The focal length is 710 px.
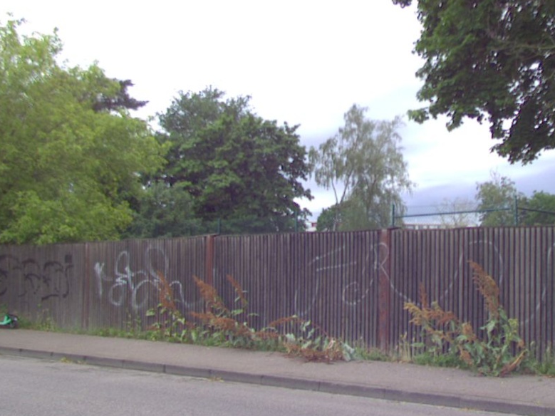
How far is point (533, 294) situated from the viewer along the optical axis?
9.93 m

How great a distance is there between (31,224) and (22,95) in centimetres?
349

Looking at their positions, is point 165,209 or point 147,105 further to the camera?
point 147,105

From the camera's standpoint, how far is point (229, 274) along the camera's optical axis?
1364cm

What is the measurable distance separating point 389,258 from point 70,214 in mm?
9856

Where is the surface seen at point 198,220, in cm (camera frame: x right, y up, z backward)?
(-728, -120, -6667)

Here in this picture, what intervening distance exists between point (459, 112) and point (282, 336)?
6930 millimetres

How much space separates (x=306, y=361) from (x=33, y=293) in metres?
9.48

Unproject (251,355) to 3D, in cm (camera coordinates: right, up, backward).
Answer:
(-44, -243, -1200)

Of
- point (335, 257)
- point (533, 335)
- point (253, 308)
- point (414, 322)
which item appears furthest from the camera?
point (253, 308)

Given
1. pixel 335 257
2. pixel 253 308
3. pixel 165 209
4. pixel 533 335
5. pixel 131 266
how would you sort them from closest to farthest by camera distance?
pixel 533 335, pixel 335 257, pixel 253 308, pixel 131 266, pixel 165 209

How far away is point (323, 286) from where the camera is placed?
12.3 meters

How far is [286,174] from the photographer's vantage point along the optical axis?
73635 mm

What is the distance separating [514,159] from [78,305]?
11783 mm

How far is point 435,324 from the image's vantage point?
10.8 meters

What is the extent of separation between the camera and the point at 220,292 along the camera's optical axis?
13727mm

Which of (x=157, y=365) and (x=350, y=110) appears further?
(x=350, y=110)

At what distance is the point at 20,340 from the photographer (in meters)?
15.4

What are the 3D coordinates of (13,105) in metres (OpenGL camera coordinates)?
(-6.73, 2.52, -18.81)

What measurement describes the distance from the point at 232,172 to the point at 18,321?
163ft

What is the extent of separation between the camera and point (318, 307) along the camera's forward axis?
1228cm

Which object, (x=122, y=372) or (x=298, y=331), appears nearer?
(x=122, y=372)

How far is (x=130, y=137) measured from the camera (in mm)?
21422
